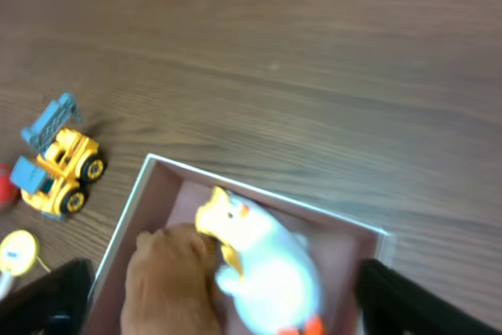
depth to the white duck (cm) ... 23.1
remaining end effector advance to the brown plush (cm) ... 10.3
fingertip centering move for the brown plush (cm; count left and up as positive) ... 3.8, -11.3
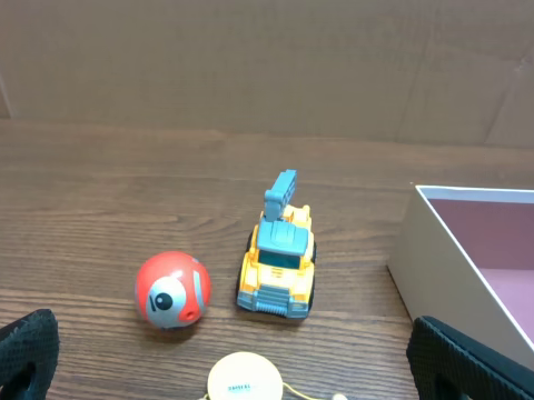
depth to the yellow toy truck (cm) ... 27.5
